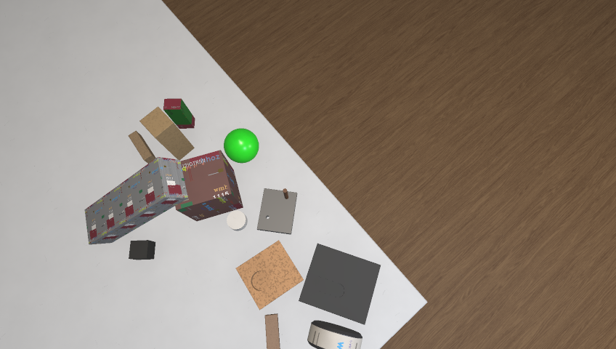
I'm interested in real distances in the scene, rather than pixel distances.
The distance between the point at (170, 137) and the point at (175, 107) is 6 centimeters.
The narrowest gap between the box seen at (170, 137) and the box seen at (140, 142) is 3 centimeters.
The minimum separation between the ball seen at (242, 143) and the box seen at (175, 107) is 8 centimeters.
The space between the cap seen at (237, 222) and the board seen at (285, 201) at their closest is 2 centimeters.
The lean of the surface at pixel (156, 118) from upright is 90 deg.
